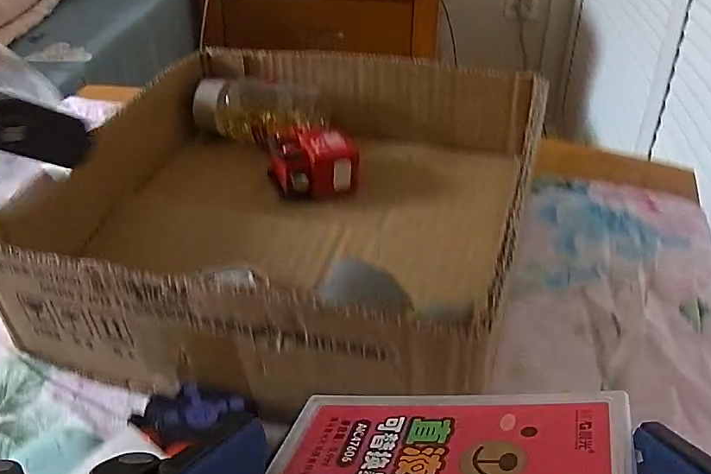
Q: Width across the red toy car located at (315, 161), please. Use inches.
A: Something like 2.2 in.
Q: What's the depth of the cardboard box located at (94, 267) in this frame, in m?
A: It's 0.236 m away.
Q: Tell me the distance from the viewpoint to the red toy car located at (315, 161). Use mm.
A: Estimated at 373 mm.
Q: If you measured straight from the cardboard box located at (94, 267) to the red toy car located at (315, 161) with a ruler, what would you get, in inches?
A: Close to 6.5 in.
